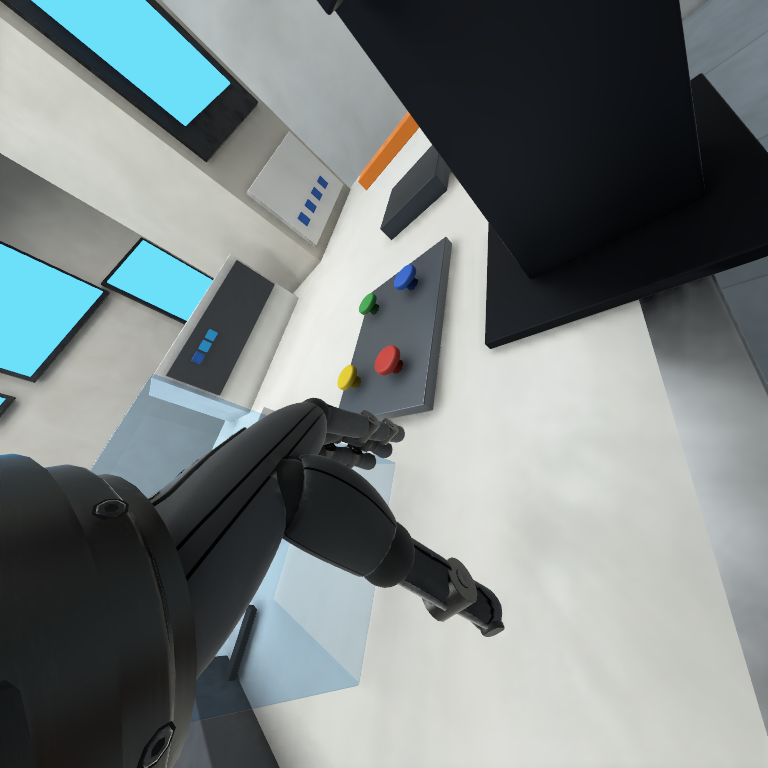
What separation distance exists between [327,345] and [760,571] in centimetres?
68.9

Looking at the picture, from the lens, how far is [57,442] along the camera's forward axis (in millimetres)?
2184

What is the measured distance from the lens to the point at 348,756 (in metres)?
0.227

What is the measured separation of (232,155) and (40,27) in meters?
0.503

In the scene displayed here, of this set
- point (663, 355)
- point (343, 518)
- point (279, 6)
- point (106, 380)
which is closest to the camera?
point (343, 518)

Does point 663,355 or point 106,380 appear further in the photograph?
point 106,380

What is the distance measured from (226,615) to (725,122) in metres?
0.403

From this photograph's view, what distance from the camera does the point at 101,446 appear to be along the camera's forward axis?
2.337 meters

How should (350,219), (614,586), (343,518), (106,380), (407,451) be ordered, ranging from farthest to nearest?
(106,380) > (350,219) > (407,451) > (614,586) > (343,518)

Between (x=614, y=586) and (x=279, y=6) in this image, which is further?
(x=279, y=6)

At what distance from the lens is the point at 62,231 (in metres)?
2.475

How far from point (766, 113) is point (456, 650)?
197.5 centimetres

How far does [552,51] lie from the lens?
0.149 meters

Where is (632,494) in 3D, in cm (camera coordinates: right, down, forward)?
(15.1, 6.7, 16.6)

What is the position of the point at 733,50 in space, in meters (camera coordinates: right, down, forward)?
(1.533, -1.463, 1.196)

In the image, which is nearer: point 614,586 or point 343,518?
point 343,518

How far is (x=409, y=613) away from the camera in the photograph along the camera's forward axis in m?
0.239

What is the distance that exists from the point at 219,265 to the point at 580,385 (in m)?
1.709

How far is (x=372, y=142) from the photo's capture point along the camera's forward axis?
7.238 ft

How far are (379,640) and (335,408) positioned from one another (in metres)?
0.255

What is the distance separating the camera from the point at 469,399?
0.949 ft

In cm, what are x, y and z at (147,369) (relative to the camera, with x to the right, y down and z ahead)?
(-230.0, -14.1, 265.2)

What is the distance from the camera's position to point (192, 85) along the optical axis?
1.037 metres
